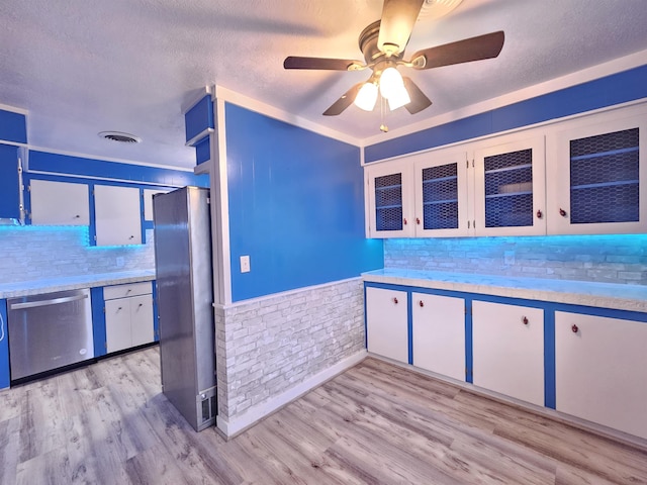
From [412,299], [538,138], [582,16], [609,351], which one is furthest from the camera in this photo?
[412,299]

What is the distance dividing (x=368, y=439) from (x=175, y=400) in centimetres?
161

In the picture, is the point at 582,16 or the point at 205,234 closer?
the point at 582,16

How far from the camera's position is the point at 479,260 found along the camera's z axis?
2852 mm

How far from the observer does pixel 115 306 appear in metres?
3.35

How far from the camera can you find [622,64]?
1.83 m

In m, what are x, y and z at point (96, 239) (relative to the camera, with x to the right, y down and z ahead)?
(-2.88, -0.03, 3.54)

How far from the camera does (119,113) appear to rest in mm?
2357

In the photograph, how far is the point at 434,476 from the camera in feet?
5.37

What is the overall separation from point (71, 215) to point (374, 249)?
3682 millimetres

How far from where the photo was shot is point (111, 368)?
3.11 m

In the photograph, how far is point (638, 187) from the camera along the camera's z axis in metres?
1.86

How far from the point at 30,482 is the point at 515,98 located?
4211 millimetres

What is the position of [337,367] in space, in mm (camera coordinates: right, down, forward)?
(139, 1273, 2850)

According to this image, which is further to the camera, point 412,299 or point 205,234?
point 412,299

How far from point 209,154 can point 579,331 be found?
116 inches

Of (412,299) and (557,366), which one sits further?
(412,299)

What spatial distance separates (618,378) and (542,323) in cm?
48

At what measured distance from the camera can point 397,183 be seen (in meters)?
3.07

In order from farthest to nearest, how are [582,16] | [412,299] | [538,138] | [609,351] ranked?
[412,299]
[538,138]
[609,351]
[582,16]

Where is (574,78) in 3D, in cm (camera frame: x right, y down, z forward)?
(180, -117, 200)

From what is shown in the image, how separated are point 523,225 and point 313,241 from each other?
1.80 metres

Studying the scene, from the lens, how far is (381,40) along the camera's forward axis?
118cm
